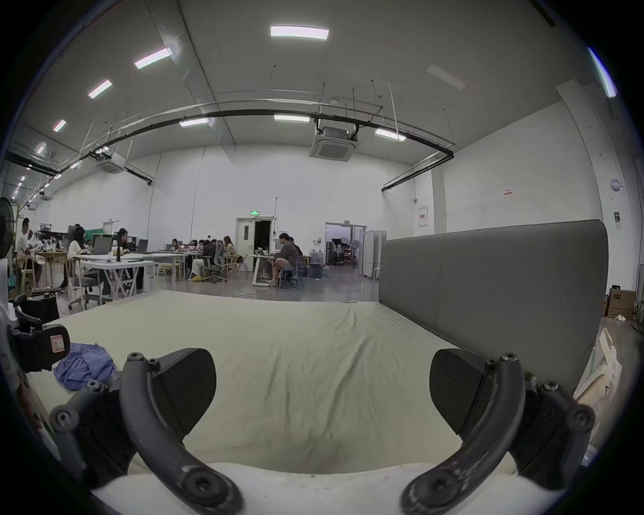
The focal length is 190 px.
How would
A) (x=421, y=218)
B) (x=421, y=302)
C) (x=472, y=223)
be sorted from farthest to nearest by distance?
1. (x=421, y=218)
2. (x=472, y=223)
3. (x=421, y=302)

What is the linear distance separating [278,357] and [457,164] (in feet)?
29.02

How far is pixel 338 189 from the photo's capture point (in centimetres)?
748.7

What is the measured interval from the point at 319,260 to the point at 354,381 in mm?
6623

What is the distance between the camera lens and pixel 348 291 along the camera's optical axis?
15.296 feet

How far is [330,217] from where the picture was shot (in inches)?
294.78

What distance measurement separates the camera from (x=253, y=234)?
6990mm

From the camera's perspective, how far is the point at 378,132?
5.52 m

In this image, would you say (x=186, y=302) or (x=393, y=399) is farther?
(x=186, y=302)

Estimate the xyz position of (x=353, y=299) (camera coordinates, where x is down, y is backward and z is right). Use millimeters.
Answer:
(864, -3878, 652)

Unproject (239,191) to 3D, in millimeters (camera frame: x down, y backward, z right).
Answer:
(-2578, -6742, -3225)

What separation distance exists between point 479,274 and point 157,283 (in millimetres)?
5419

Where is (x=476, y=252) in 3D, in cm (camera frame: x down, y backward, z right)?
(-1.9, -59.5, 61.0)

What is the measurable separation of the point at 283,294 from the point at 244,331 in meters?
3.12

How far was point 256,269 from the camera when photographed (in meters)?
4.45

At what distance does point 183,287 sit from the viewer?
342.9 cm

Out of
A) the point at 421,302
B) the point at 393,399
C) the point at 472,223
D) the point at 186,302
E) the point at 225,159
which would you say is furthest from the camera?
the point at 225,159

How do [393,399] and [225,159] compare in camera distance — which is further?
[225,159]

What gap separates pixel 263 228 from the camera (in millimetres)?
7023

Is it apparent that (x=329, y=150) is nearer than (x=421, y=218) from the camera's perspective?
Yes

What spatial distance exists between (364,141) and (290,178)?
330.8 centimetres

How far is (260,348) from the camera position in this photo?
0.68 m

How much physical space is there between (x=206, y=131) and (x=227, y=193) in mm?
2717
